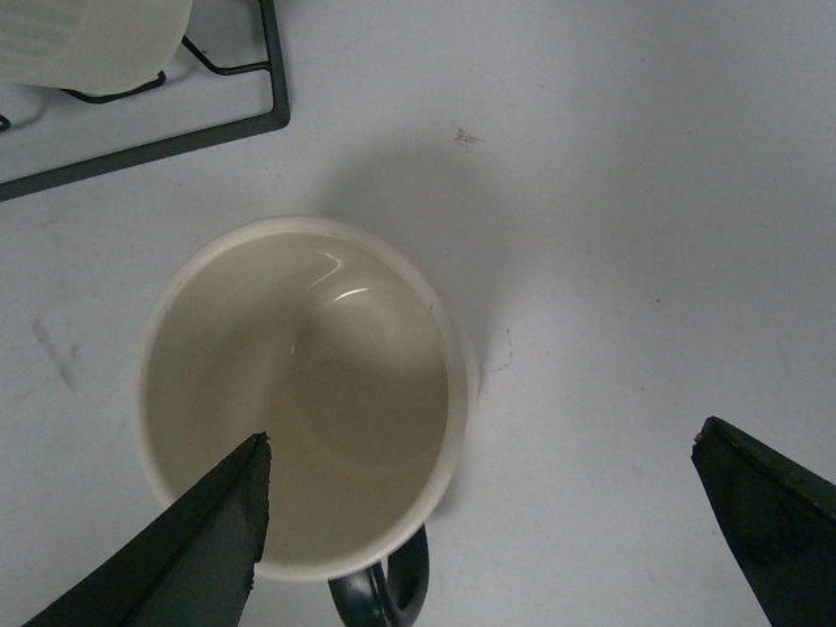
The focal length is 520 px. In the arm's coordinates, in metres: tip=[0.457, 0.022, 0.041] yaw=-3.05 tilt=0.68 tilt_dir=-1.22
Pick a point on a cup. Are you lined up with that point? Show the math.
Cup: pixel (297, 332)
Going straight down, the gripper lands at: (474, 426)
Gap right in the image: about -0.083 m
Gap up in the image: about 0.032 m
Image right, in the arm's axes = (cos(yaw), sin(yaw)) = (cos(-3.05), sin(-3.05)) = (-0.996, -0.091)
Image up, in the arm's axes = (-sin(yaw), cos(yaw)) = (0.091, -0.996)
Move = gap right * image right + gap up * image up = -0.083 * (-0.996, -0.091) + 0.032 * (0.091, -0.996) = (0.086, -0.024) m
Target = tip + move = (0.457, 0.022) + (0.086, -0.024) = (0.543, -0.002) m
Length of the move = sqrt(0.086^2 + (-0.024)^2) = 0.089 m
Lined up (within 0.02 m)? 0.089 >= 0.02, so no
